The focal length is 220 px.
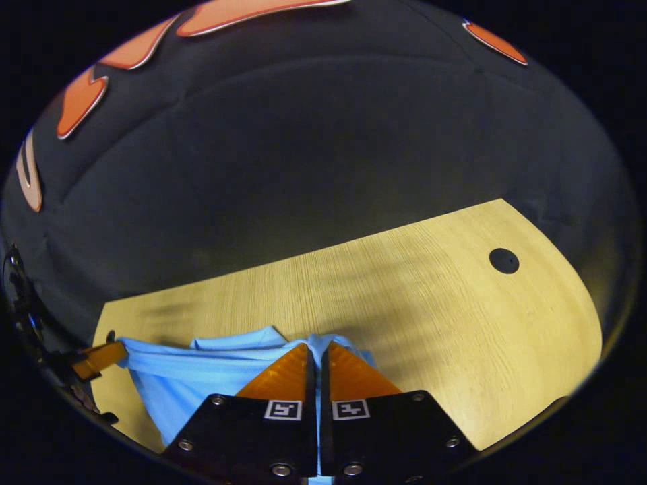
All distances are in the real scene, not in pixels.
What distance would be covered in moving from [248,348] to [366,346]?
0.478 ft

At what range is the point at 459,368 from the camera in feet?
0.510

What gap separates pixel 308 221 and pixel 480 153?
28.1 cm

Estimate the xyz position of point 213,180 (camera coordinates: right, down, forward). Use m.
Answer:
(-0.116, -0.077, 0.202)

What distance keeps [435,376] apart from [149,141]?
0.399 metres

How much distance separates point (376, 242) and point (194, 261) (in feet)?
0.949

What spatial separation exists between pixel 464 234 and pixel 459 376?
0.781 feet

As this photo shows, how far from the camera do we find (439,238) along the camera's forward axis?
11.84 inches

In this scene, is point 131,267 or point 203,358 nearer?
point 203,358

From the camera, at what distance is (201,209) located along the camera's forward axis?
0.747 ft

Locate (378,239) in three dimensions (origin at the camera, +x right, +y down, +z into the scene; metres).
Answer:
(0.086, -0.006, 0.329)

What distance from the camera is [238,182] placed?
8.38 inches

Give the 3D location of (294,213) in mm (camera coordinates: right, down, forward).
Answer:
(-36, -41, 267)

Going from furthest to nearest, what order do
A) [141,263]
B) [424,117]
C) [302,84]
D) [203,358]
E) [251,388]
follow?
[141,263], [203,358], [424,117], [302,84], [251,388]

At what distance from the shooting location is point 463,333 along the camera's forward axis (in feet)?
0.610

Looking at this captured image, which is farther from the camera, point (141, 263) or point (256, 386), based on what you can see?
point (141, 263)

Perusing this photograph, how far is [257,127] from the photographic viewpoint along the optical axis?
168 millimetres

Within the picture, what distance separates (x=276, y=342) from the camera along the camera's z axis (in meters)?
0.230

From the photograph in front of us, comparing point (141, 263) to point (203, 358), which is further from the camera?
point (141, 263)

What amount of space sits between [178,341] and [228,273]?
0.164m

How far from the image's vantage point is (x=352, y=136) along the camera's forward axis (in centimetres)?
19.4

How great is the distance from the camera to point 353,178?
24.0cm

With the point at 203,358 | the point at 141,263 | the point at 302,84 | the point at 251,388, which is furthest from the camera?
the point at 141,263
